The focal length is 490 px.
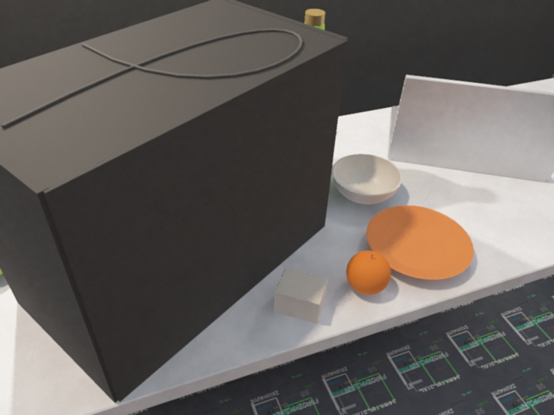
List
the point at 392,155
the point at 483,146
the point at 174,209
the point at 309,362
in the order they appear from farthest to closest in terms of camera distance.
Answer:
the point at 309,362 → the point at 392,155 → the point at 483,146 → the point at 174,209

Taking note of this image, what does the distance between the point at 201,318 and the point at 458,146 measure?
58.7cm

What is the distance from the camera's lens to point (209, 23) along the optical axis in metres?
0.661

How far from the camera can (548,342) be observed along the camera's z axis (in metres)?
1.586

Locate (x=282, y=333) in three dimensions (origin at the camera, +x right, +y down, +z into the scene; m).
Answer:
(0.008, 0.173, 0.678)

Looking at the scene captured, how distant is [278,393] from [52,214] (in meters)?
1.169

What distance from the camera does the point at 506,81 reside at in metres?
1.608

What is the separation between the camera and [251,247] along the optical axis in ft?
2.220

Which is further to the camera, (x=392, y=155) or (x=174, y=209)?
(x=392, y=155)

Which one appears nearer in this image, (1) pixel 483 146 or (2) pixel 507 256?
(2) pixel 507 256

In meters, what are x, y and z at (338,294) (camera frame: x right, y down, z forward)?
(0.092, 0.129, 0.733)

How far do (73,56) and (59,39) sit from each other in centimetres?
54.8

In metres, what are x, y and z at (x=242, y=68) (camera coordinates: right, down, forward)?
(-0.039, -0.159, 0.562)

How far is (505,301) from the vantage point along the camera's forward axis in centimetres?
170.8

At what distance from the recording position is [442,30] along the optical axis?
1387mm

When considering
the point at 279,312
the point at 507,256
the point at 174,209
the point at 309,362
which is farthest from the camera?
the point at 309,362

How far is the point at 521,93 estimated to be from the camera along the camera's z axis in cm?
82.5

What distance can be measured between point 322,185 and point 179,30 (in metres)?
0.305

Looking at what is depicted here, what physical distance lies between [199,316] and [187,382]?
0.083 meters

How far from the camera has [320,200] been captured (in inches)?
30.96

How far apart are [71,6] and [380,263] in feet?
2.657

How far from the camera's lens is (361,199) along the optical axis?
0.852 m

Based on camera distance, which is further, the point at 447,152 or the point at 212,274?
the point at 447,152
